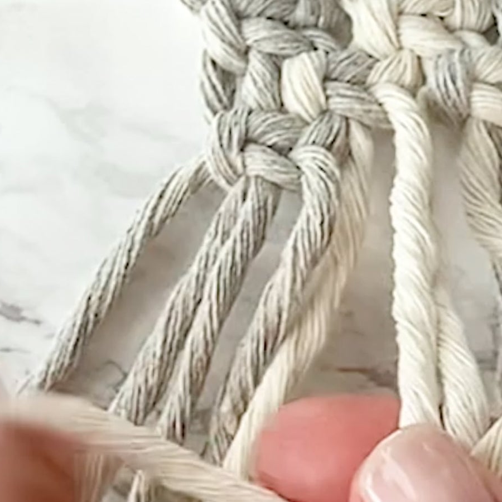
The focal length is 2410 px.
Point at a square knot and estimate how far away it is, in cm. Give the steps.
Location: (255, 148)
Endpoints: (210, 143), (291, 150)
Size in the image = sqrt((291 - 210)^2 + (150 - 143)^2) = 81 px
True size ≈ 1.1 cm
Depth = focal length * true size / size in the image = 2410 * 1.1 / 81 = 32.7 cm
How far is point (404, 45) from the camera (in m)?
0.33
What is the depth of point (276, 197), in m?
0.32
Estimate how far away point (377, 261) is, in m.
0.33
